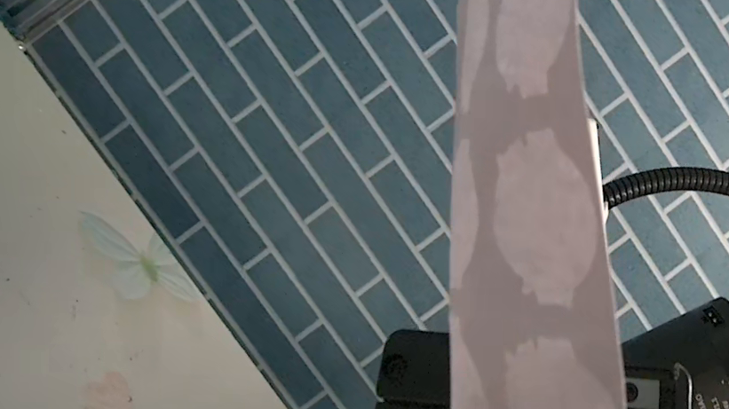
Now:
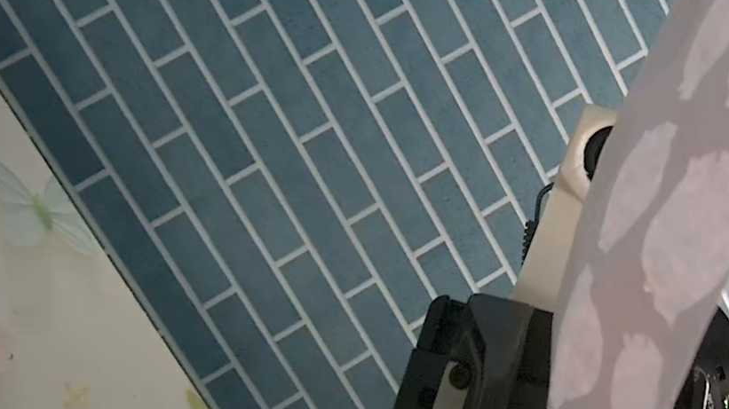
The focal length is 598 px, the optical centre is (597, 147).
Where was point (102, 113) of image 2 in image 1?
[192, 170]
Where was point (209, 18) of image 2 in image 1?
[275, 72]
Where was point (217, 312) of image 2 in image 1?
[308, 343]
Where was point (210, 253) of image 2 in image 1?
[297, 289]
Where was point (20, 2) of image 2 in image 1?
[117, 79]
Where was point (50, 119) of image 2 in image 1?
[150, 181]
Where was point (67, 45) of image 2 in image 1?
[158, 113]
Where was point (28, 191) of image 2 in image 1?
[136, 248]
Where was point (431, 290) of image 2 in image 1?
hidden
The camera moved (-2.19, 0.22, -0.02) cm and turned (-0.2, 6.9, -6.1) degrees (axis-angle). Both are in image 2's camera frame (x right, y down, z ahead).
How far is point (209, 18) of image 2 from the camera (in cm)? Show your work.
In image 1: (275, 72)
Lens distortion: small
Without the rotation = (275, 72) rotated by (0.2, -6.9, 6.1) degrees = (186, 24)
Shift in x = 186 - 209 = -23 px
Pixels from centre = 186 - 597 = -411 px
Depth = (focal length * move right - pixels from centre * move ahead) / shift = (598 * (-2.19) - (-411) * (-0.02)) / (-23) = (-1309.62 - 8.22) / (-23) = -1317.84 / (-23) = 57.3 cm
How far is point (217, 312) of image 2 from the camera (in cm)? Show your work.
In image 1: (308, 343)
Lens distortion: small, but non-square pixels can throw off triangulation
Estimated depth: about 60.0 cm
